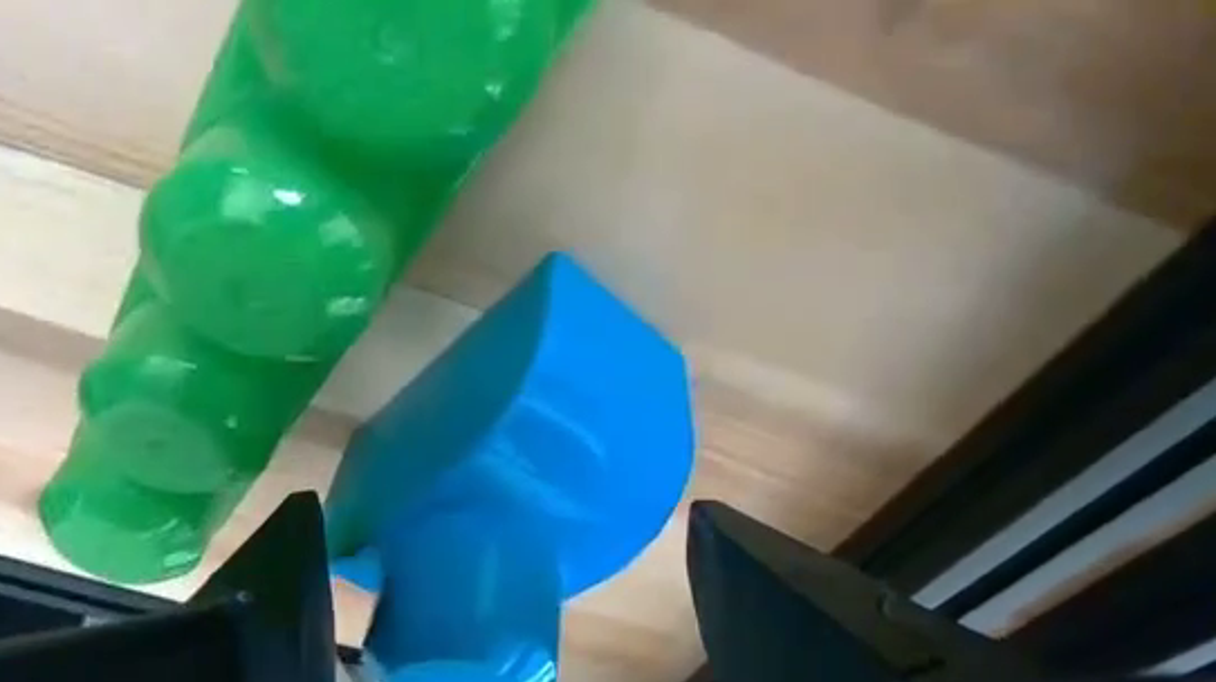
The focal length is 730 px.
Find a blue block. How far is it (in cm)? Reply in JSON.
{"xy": [510, 505], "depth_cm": 9.9}
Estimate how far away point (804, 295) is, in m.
0.12
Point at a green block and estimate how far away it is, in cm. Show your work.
Location: (265, 268)
Edges: (172, 167), (373, 311)
Size in pixels = sqrt((373 - 172)^2 + (311 - 167)^2) = 247 px
Physical size: about 2.5 cm
Distance from the camera = focal length * physical size / size in pixels = 730 * 2.5 / 247 = 7.4 cm
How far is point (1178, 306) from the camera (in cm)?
10.3
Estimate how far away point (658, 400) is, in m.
0.10
